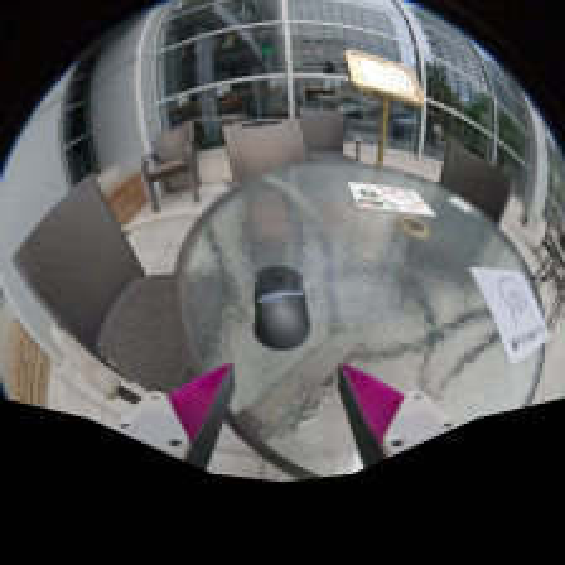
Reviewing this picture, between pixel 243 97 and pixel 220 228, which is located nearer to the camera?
pixel 220 228

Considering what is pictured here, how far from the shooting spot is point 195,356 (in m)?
0.23

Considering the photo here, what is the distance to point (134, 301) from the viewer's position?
0.75 metres

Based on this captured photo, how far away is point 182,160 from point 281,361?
2.66 meters

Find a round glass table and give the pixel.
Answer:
[379,253]

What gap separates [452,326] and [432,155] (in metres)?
3.44

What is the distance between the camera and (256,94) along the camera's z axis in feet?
6.62

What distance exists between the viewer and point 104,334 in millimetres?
649

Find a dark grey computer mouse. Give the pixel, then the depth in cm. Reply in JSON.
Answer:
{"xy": [278, 308], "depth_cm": 23.1}

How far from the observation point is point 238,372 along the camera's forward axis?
0.736 feet

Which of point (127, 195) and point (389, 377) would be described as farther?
point (127, 195)

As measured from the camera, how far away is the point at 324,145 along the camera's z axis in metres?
2.11

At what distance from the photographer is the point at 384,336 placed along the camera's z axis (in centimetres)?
24.1

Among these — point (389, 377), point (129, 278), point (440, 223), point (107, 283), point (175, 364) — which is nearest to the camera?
point (389, 377)

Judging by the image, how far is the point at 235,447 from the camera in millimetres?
831

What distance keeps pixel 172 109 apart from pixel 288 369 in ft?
11.70

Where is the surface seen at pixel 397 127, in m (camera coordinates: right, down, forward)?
(1.557, -2.106, 2.121)

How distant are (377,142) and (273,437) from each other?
327.5 cm

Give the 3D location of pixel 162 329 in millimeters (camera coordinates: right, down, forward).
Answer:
(-410, 161, 660)
